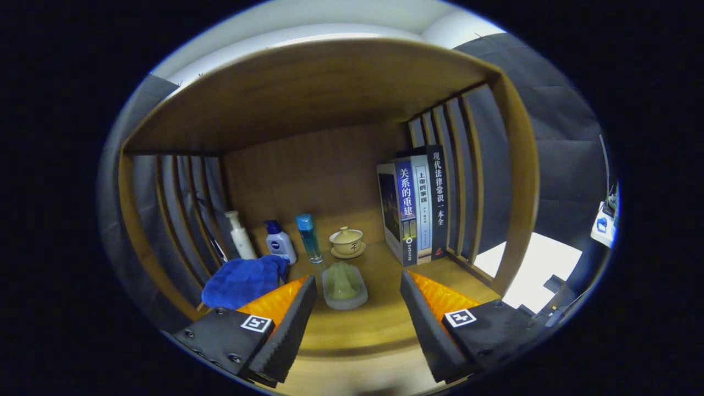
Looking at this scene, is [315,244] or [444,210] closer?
[444,210]

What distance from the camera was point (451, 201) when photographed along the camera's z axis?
32.6 centimetres

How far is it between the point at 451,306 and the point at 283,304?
0.338ft

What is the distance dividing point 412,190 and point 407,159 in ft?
0.219

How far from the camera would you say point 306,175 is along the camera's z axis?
18.36 inches

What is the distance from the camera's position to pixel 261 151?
1.429 ft

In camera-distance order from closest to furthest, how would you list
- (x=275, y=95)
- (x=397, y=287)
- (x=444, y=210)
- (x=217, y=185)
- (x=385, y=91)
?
(x=275, y=95), (x=385, y=91), (x=397, y=287), (x=444, y=210), (x=217, y=185)

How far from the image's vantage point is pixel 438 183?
12.62 inches

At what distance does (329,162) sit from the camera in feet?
1.529

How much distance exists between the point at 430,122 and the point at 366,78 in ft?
0.694

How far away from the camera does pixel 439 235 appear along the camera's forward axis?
0.347m

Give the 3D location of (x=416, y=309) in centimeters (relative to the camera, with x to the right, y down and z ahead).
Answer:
(3.7, 7.6, 9.1)

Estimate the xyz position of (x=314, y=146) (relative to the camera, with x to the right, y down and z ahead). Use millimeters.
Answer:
(-115, -181, 452)

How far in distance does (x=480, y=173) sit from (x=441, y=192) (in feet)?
0.329

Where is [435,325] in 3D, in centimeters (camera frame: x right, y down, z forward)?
(3.9, 6.9, 6.3)

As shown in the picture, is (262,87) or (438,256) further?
(438,256)

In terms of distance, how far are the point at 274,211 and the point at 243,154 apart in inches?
8.47

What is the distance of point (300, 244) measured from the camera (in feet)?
1.646

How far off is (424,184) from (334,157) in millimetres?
257

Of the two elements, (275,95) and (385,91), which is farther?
(385,91)

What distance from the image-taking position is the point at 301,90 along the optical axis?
0.611ft

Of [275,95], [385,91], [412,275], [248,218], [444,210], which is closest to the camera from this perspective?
[412,275]

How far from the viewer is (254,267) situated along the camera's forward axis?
332 millimetres
